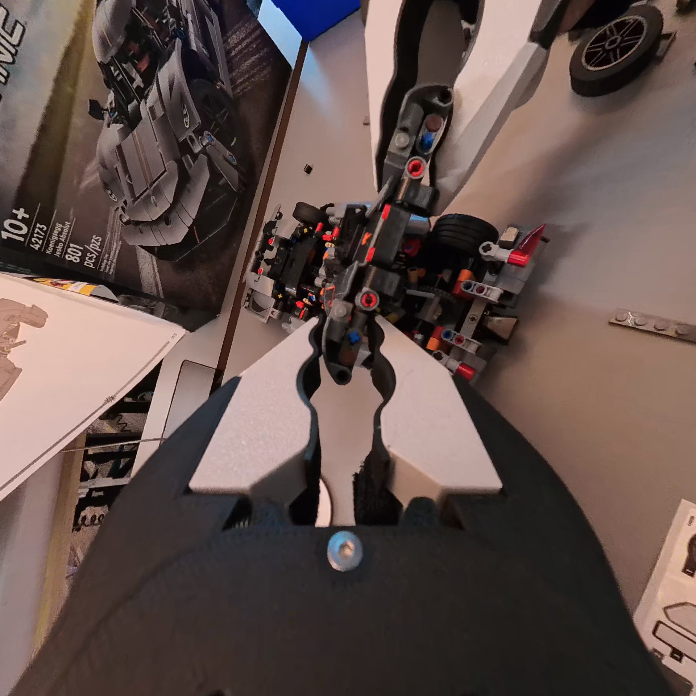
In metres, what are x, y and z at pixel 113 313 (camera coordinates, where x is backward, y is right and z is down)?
(-0.219, -0.176, -0.026)

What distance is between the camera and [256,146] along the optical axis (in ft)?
1.33

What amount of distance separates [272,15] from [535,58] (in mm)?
645

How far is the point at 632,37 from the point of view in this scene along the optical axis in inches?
6.91

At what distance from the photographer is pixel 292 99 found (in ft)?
1.35

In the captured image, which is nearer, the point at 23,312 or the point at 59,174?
the point at 23,312

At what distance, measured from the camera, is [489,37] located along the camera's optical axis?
0.326 feet

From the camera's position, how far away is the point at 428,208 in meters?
0.11

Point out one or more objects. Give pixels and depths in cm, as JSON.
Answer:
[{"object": "open instruction booklet", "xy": [75, 357], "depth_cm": 19.2}, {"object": "loose wheel", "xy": [617, 49], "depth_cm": 17.9}, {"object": "grey plate", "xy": [655, 326], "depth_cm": 15.3}, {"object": "part-built car chassis", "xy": [463, 294], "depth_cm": 17.5}]

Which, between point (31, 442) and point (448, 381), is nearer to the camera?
point (448, 381)

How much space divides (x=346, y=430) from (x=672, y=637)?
0.659ft

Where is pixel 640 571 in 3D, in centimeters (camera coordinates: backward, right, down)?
(-14.2, 14.2, 10.9)

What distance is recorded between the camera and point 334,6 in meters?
0.36

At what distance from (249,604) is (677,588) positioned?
20.4 centimetres

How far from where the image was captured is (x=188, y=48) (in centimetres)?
32.1

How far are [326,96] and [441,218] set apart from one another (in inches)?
12.20

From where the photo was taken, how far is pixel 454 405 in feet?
0.27

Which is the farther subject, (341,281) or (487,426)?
(341,281)
